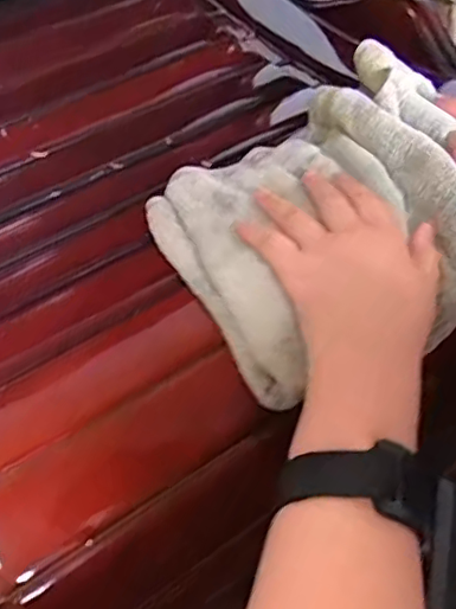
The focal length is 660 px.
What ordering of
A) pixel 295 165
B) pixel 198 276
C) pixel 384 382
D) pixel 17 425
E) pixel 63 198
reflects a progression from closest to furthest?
pixel 384 382, pixel 17 425, pixel 198 276, pixel 295 165, pixel 63 198

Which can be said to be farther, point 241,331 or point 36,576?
point 241,331

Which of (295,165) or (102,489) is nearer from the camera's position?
(102,489)

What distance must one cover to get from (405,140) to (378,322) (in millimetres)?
147

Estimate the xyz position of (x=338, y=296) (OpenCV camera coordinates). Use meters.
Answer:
(0.058, -0.004, 0.347)

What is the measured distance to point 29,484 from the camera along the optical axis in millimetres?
335

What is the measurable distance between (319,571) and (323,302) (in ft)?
0.500

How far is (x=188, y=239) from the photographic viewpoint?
408 millimetres

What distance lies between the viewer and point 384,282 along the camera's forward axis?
35.2 centimetres

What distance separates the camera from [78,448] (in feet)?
1.138

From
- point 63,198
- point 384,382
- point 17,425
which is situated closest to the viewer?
point 384,382

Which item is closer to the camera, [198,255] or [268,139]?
[198,255]

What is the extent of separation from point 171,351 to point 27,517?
111 mm

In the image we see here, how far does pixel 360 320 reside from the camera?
33.6 cm

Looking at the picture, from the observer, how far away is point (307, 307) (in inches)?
13.85

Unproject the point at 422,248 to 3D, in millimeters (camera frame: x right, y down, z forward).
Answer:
(114, -33, 383)

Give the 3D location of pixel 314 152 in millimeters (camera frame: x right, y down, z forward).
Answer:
(60, -104, 457)

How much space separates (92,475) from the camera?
13.43 inches

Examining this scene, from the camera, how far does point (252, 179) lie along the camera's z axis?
447 millimetres

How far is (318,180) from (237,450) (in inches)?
7.19

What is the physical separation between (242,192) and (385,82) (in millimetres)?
119

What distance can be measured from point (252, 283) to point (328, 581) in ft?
0.584

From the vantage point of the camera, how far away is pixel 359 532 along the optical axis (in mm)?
244
